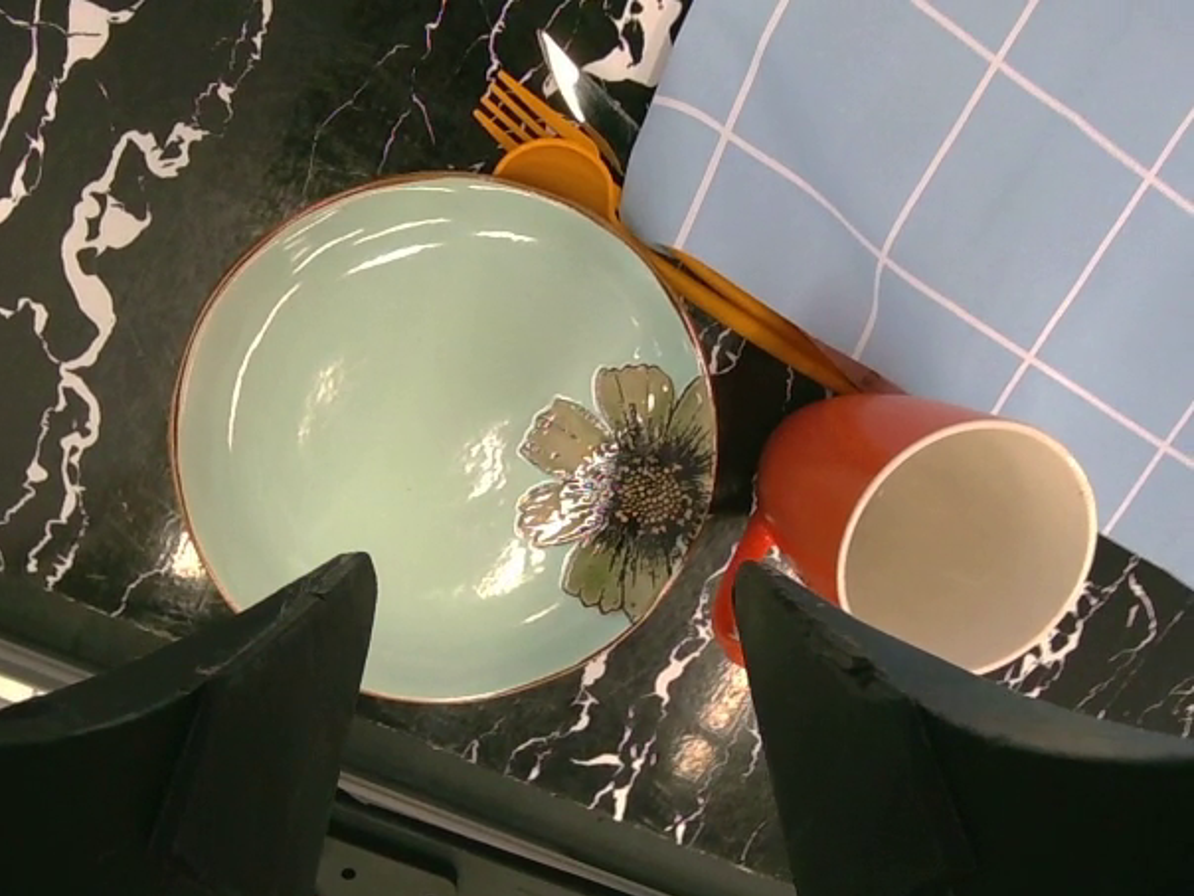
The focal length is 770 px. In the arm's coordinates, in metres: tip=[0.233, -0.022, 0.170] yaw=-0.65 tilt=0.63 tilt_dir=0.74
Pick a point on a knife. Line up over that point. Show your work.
Knife: pixel (586, 97)
Going straight down, the gripper lands at: (507, 432)
Error right in the image: about 0.029 m
Error up in the image: about 0.122 m
Image right, in the arm's axes = (cos(yaw), sin(yaw)) = (cos(-0.65), sin(-0.65)) = (0.796, -0.605)
Image up, in the arm's axes = (-sin(yaw), cos(yaw)) = (0.605, 0.796)
Move = error right * image right + error up * image up = 0.029 * (0.796, -0.605) + 0.122 * (0.605, 0.796) = (0.097, 0.080) m
Target = tip + move = (0.233, -0.022) + (0.097, 0.080) = (0.330, 0.058) m
Length of the move = sqrt(0.097^2 + 0.080^2) = 0.126 m
Lined up before moving (within 0.02 m)? 0.126 >= 0.02, so no
